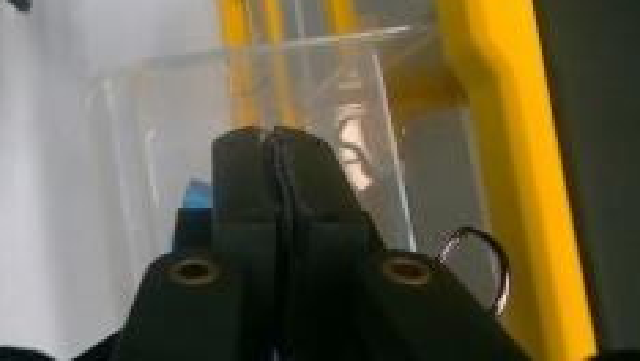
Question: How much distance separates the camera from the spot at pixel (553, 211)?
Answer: Roughly 15.9 centimeters from the viewpoint.

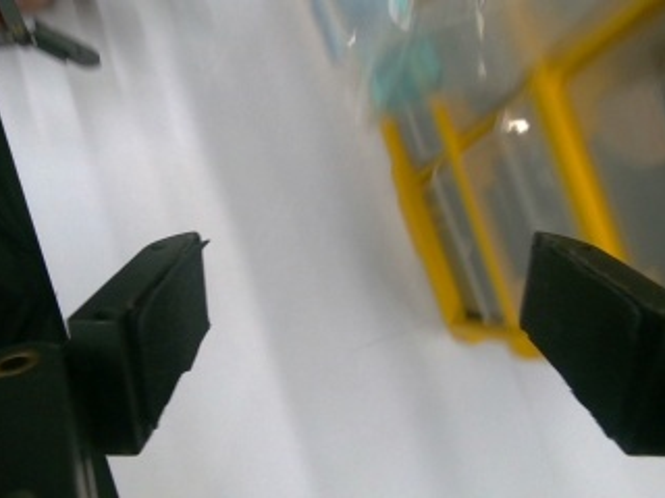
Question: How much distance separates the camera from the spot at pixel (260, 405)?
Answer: Roughly 37.5 centimeters from the viewpoint.

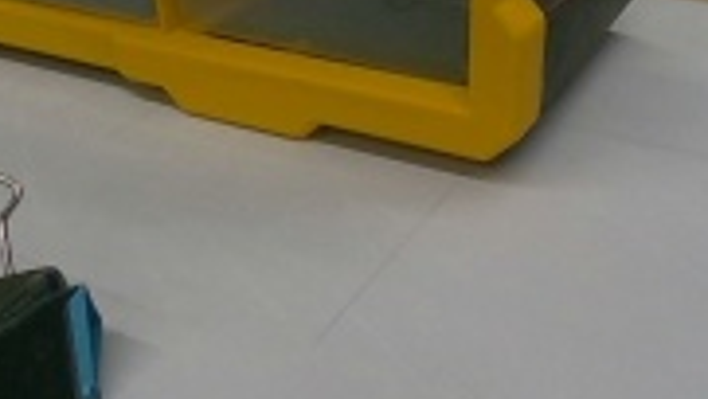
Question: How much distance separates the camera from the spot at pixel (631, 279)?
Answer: Roughly 22.3 centimeters from the viewpoint.

